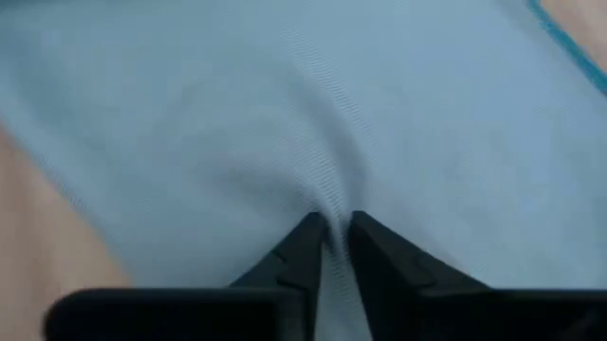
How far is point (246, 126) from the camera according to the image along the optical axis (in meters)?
0.104

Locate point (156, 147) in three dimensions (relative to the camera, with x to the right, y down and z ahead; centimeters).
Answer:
(-5.0, -0.8, 10.2)

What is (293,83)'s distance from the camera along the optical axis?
0.107 meters

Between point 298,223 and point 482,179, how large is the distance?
0.070 metres

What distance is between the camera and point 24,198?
95 mm

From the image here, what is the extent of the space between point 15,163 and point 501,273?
168 mm

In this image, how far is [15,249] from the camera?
0.297ft

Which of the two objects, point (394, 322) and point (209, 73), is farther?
point (209, 73)

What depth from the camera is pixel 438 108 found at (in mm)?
114

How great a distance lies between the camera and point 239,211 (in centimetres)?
10.1

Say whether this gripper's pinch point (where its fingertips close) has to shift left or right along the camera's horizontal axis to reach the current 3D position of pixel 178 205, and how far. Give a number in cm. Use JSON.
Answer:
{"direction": "left", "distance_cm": 5.2}

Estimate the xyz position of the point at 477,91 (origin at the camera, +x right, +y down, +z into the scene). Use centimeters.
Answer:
(6.6, -3.1, 11.6)

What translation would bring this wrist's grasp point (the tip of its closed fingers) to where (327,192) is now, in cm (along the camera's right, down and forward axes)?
(-0.3, -1.1, -0.7)

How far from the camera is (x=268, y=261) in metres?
0.069

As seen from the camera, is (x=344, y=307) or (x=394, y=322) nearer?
(x=394, y=322)

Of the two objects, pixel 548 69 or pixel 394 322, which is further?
pixel 548 69

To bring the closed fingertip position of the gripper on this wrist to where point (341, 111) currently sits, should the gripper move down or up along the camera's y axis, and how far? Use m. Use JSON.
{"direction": "up", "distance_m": 0.040}

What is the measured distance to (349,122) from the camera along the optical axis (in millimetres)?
107

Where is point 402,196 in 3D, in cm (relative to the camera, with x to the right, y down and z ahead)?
(3.4, 0.9, 10.8)

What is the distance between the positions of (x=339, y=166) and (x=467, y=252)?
0.183 feet

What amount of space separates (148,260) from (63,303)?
67 mm

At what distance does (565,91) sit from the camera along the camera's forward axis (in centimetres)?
11.7

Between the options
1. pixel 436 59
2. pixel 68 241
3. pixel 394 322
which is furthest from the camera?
pixel 436 59

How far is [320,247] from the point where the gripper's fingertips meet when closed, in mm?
27

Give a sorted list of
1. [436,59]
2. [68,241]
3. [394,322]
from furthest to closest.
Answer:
[436,59] → [68,241] → [394,322]

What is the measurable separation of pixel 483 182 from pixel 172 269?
0.370ft

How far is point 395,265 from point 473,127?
74mm
